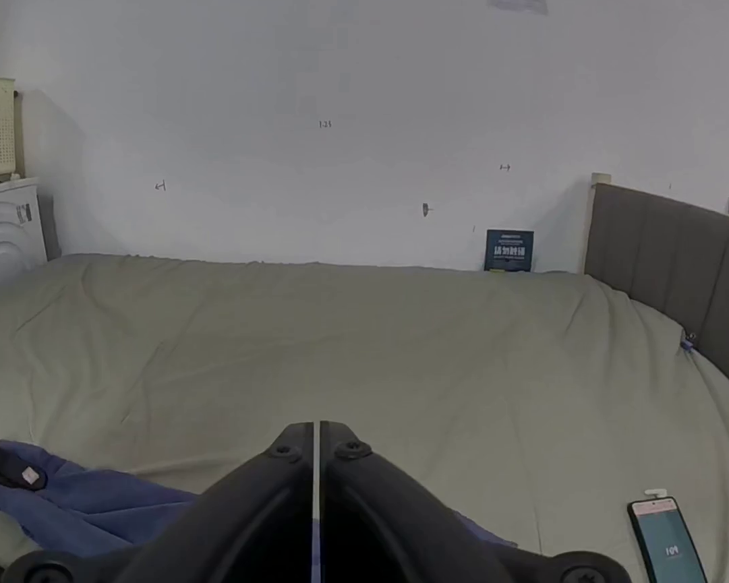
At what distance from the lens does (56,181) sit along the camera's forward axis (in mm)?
1280

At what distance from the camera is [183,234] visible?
52.81 inches

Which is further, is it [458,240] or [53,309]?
[458,240]

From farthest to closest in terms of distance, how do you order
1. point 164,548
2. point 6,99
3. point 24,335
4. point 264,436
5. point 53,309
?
point 6,99, point 53,309, point 24,335, point 264,436, point 164,548

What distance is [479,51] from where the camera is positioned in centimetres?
107.8

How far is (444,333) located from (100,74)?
1.58 metres

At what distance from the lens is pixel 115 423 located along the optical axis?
462 millimetres

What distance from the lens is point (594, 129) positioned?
113.8 centimetres

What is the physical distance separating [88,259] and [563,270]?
1.79 metres

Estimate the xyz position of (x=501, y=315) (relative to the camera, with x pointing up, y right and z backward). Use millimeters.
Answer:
(-60, 324, -874)

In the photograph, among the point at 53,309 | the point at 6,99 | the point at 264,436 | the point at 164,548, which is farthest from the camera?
the point at 6,99

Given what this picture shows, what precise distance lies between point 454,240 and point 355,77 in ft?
2.12

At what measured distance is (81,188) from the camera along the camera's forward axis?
1.29m

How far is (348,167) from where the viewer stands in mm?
1237

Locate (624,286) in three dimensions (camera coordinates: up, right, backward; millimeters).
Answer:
(1, 744, -939)

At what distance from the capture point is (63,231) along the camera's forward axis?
1361 millimetres

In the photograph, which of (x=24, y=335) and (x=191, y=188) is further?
(x=191, y=188)

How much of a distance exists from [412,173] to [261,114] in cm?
55.5

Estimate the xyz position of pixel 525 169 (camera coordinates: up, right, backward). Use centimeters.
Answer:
(40.7, 56.2, -121.1)

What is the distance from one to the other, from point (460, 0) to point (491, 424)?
1.26m

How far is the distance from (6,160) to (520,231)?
2162mm

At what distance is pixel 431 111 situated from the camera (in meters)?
1.16

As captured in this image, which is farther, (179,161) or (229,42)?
(179,161)
